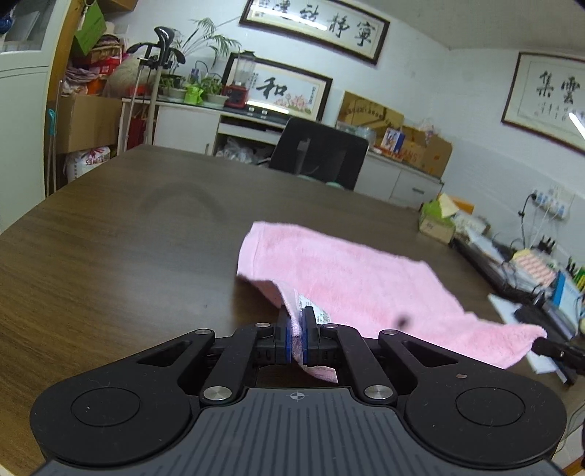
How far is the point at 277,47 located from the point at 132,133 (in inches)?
49.86

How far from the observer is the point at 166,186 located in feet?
1.473

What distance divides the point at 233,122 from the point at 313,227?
4.496ft

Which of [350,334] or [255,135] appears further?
[255,135]

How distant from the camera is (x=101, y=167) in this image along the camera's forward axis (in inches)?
17.33

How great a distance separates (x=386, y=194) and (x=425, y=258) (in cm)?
143.0

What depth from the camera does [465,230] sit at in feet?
2.214

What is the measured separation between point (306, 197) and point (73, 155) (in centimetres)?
149.0

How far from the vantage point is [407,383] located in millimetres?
68

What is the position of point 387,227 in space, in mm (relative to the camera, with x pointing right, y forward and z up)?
(203, 609, 49)

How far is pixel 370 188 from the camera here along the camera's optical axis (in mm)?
1814

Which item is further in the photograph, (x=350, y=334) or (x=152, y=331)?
(x=152, y=331)

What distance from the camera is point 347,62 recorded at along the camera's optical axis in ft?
6.006

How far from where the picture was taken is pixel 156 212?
0.363m

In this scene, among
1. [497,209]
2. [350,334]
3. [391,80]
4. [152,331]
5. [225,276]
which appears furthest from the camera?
[391,80]

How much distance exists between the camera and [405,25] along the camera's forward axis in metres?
1.637

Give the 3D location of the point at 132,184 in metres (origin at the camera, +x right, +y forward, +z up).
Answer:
(-0.300, 0.415, 0.114)

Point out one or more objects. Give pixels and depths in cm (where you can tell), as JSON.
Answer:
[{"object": "dark wooden table", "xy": [109, 238], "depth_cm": 27.7}, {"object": "black chair", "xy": [322, 154], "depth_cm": 128.5}, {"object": "pink towel", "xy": [358, 285]}]
